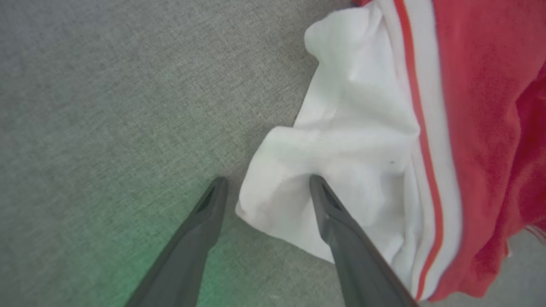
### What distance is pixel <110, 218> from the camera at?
Roughly 9.8 cm.

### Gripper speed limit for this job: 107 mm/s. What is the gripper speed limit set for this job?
107 mm/s

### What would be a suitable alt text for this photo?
Two dark gripper fingers reach toward a crumpled red and white cloth on a grey surface.

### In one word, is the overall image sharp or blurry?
Blurry

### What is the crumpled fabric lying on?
The fabric is lying on a plain grey surface.

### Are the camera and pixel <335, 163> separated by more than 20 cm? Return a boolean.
False

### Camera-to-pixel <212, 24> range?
Its depth is about 11.7 cm.

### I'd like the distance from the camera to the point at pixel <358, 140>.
I'd estimate 10.1 cm.

